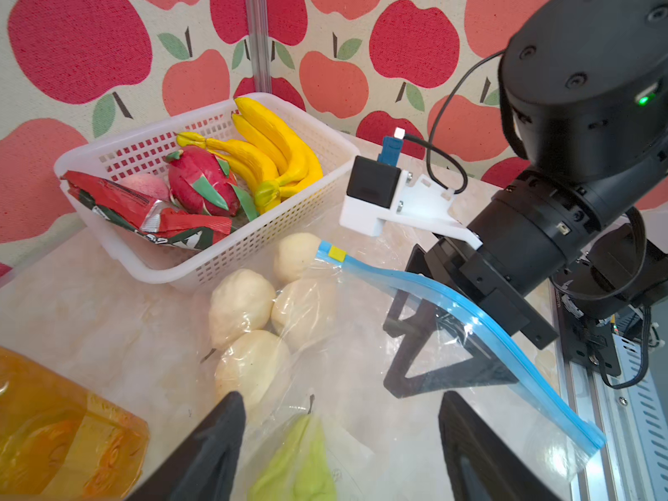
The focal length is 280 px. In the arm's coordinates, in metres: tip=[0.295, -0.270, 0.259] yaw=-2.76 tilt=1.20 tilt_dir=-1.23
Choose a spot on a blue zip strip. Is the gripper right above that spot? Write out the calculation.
Blue zip strip: pixel (451, 303)
Going straight down, the gripper lands at: (320, 476)
Error right in the picture ~ 0.059 m
Error up in the picture ~ 0.052 m
Picture right, in the arm's axes = (cos(yaw), sin(yaw)) = (cos(-2.76), sin(-2.76)) = (-0.928, -0.372)
Picture up, in the arm's axes = (-sin(yaw), cos(yaw)) = (0.372, -0.928)
Move = error right * picture right + error up * picture up = 0.059 * (-0.928, -0.372) + 0.052 * (0.372, -0.928) = (-0.035, -0.070) m
New position = tip + move = (0.295, -0.270) + (-0.035, -0.070) = (0.260, -0.340) m
Distance to move = sqrt((-0.035)**2 + (-0.070)**2) = 0.078 m
Lined up (within 0.02 m)? 0.078 >= 0.02, so no
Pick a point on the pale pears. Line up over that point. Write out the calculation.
Pale pears: pixel (304, 308)
Going straight down, the gripper lands at: (320, 476)
Error right in the picture ~ -0.028 m
Error up in the picture ~ 0.140 m
Picture right, in the arm's axes = (cos(yaw), sin(yaw)) = (cos(-2.76), sin(-2.76)) = (-0.928, -0.372)
Picture up, in the arm's axes = (-sin(yaw), cos(yaw)) = (0.372, -0.928)
Move = error right * picture right + error up * picture up = -0.028 * (-0.928, -0.372) + 0.140 * (0.372, -0.928) = (0.078, -0.120) m
New position = tip + move = (0.295, -0.270) + (0.078, -0.120) = (0.373, -0.390) m
Distance to move = sqrt(0.078**2 + (-0.120)**2) = 0.143 m
Lined up already (within 0.02 m)? 0.143 >= 0.02, so no
